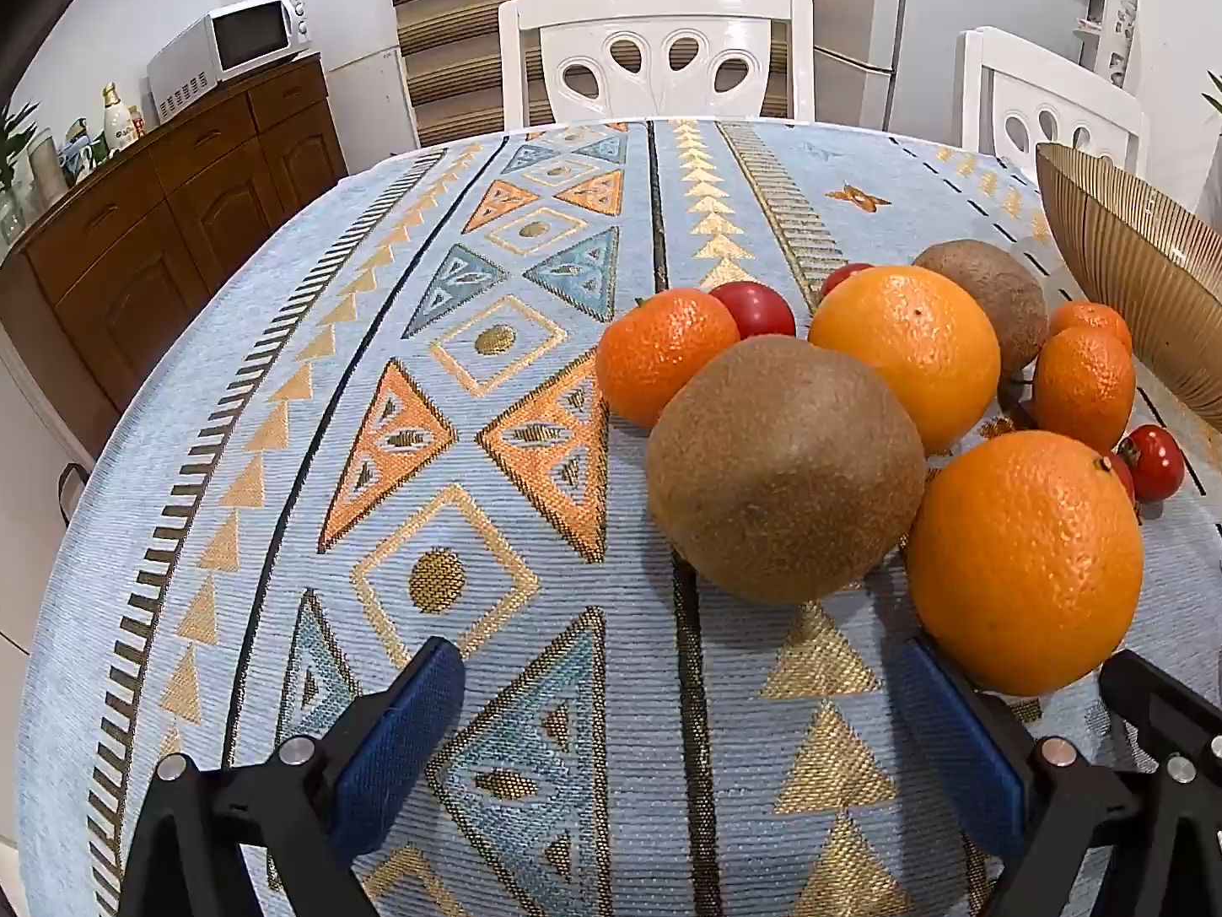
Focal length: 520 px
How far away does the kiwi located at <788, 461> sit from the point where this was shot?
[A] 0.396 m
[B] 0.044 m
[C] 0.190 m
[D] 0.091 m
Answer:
[D]
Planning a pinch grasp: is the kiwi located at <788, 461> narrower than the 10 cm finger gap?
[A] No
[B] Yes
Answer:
[B]
